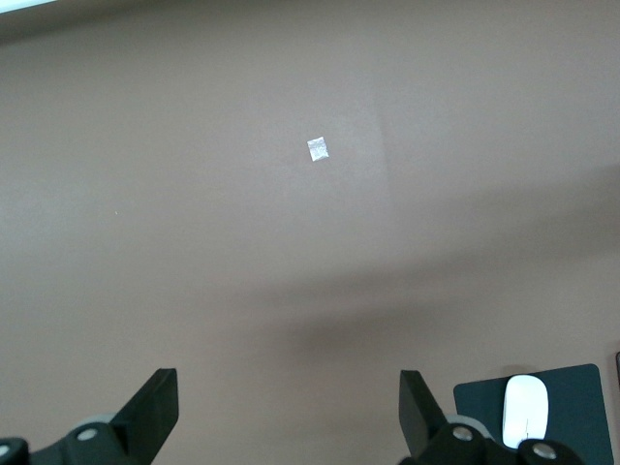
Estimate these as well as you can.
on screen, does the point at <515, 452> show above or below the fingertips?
In the shot, the point at <515, 452> is below the fingertips.
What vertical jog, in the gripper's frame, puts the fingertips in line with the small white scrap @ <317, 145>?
Move 15.9 cm up.
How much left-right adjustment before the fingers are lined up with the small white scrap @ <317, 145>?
Best guess: 1.6 cm right.
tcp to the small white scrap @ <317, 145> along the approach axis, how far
38.7 cm or so.
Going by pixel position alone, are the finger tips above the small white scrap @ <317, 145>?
No.
